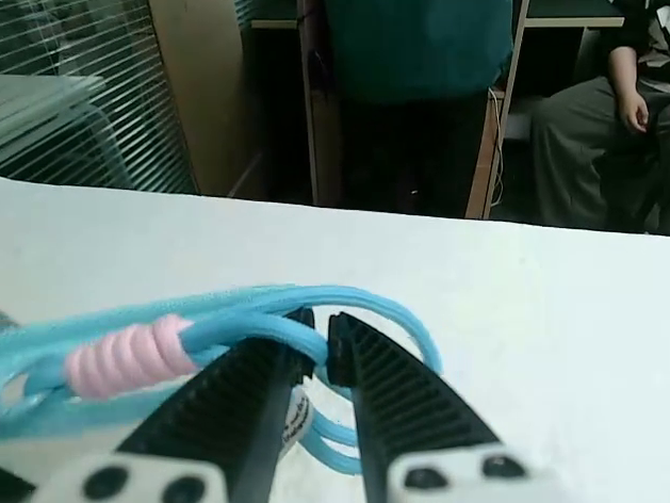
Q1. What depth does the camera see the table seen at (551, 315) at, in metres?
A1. About 0.435 metres.

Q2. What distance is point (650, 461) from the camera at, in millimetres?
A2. It's about 326 millimetres away.

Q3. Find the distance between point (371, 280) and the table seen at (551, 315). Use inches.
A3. approx 6.7 inches

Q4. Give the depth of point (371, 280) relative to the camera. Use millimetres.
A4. Looks like 477 millimetres.

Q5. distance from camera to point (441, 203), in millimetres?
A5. It's about 1204 millimetres away.

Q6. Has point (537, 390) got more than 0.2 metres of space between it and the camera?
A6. Yep

